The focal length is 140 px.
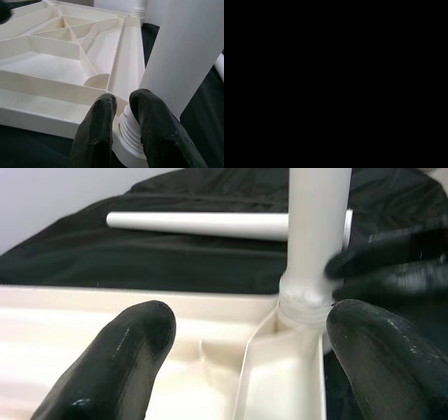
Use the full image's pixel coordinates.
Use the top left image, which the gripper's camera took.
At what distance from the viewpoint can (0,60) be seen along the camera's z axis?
0.187 metres

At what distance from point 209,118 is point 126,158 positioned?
16.9cm

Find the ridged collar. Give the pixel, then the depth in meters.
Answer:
[131,131], 0.103 meters

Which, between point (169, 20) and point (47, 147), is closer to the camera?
point (169, 20)

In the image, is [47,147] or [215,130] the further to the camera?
[215,130]

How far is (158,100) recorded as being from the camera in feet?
0.247

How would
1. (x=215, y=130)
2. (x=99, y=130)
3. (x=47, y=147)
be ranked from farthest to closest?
(x=215, y=130) > (x=47, y=147) > (x=99, y=130)

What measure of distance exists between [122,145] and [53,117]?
62 millimetres

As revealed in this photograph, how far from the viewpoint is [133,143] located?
103 mm

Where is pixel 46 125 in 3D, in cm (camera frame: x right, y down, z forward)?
(-5.7, 3.8, 12.4)

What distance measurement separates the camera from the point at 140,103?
8.3 centimetres

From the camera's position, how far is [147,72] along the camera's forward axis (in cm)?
9.6

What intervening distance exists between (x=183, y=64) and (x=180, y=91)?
0.018 meters

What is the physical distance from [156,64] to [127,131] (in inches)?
2.09

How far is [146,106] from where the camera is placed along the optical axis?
76 mm

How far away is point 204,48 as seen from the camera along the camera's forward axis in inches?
2.75

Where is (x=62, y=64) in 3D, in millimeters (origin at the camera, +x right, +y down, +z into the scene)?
(-71, -25, 203)

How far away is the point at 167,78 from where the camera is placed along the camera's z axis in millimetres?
82
